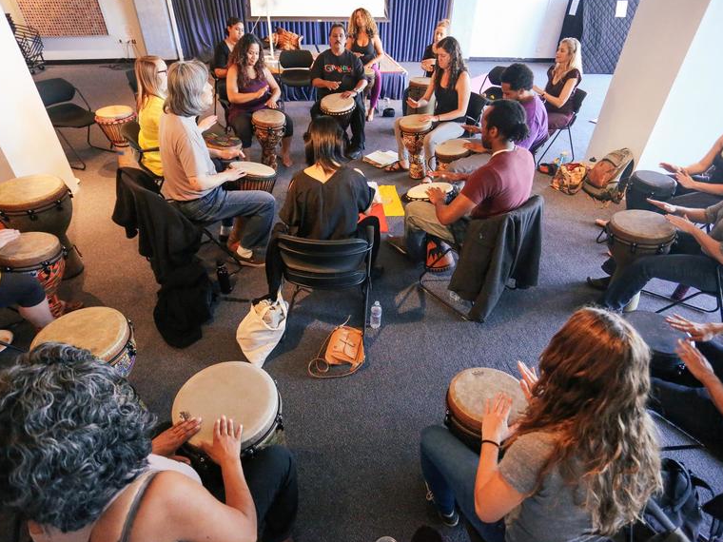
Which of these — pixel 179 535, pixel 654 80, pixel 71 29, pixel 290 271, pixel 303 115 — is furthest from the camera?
pixel 71 29

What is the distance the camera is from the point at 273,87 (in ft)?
15.5

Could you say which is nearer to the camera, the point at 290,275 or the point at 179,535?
the point at 179,535

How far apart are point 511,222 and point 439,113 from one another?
8.02 feet

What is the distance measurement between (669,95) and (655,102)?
0.42ft

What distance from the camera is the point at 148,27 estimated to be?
792 centimetres

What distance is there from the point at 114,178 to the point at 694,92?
551 centimetres

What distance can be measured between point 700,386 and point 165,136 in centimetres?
311

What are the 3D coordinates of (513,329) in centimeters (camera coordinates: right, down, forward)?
(99, 38, 289)

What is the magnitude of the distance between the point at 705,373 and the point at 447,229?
1579mm

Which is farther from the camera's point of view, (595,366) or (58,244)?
(58,244)

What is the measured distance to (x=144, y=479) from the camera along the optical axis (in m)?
1.05

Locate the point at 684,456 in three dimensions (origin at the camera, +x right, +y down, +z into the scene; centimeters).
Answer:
(159, 91, 217)

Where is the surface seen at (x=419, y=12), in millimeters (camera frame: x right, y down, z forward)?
(1057, -4730, 8176)

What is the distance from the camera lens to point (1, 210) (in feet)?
9.21

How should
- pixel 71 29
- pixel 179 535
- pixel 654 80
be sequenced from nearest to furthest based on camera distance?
pixel 179 535 → pixel 654 80 → pixel 71 29

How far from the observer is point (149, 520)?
1.01 meters

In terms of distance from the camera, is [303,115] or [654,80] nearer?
[654,80]

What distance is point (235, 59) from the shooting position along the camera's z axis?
14.4ft

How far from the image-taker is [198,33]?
805 cm

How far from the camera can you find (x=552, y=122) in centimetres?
461

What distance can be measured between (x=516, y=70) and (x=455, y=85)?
73cm

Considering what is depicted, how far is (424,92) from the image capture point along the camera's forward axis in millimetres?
5022
